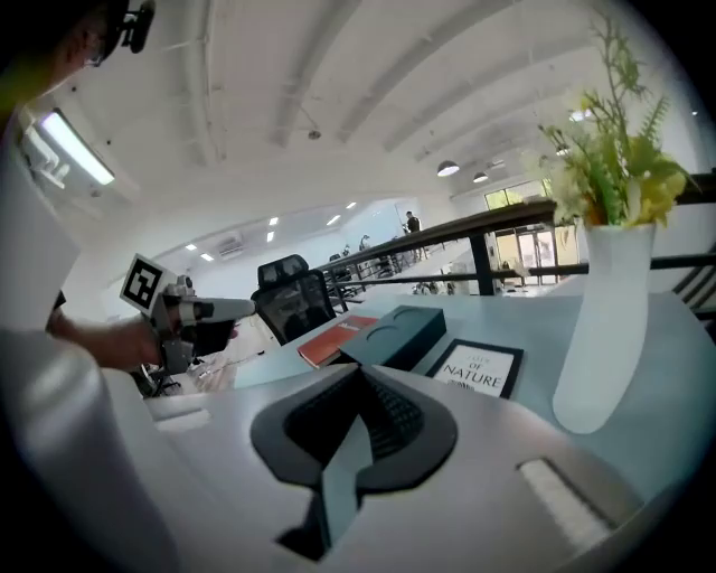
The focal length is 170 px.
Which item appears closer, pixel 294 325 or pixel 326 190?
pixel 294 325

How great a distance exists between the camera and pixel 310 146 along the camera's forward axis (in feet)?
9.71

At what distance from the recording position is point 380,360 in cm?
29.6

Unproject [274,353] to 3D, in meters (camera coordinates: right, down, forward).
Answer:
(-0.368, 0.302, 0.643)

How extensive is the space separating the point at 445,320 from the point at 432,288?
17.022 ft

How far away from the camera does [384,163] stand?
163.27 inches

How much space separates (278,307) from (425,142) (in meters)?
5.46

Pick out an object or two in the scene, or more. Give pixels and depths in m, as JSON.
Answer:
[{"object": "box", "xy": [396, 334], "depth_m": 0.371}]

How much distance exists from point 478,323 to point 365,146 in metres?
4.92

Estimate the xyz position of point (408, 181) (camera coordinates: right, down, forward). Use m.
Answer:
(1.471, -3.095, 4.662)

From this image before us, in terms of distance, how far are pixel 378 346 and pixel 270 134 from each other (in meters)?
3.74

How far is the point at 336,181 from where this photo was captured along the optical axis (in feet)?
11.06

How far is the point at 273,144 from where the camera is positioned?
2.55 metres

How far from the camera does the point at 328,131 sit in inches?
108.94

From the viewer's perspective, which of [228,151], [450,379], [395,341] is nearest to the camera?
[450,379]

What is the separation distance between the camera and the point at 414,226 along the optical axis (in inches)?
188.28

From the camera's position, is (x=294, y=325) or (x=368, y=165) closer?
(x=294, y=325)

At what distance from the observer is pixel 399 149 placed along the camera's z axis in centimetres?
400.9
